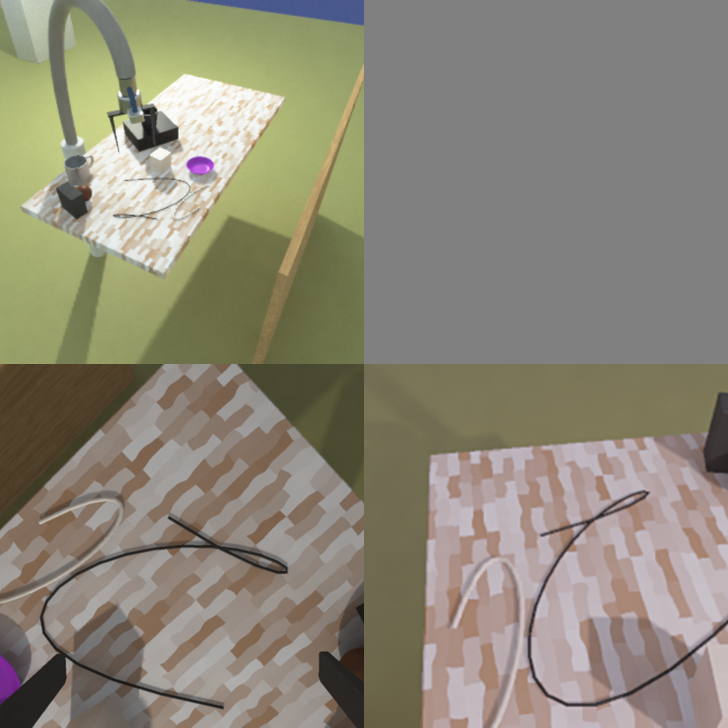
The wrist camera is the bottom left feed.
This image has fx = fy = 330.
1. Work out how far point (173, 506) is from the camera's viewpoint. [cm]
Roughly 37.2 cm.
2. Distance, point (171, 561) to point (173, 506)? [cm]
Around 6.1 cm.
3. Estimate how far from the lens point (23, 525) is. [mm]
It's roughly 382 mm from the lens.
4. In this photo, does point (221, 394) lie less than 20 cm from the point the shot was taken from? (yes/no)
no
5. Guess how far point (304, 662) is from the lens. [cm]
37.9 cm from the camera.
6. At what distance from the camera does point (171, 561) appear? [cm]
Point (171, 561) sits about 37.7 cm away.
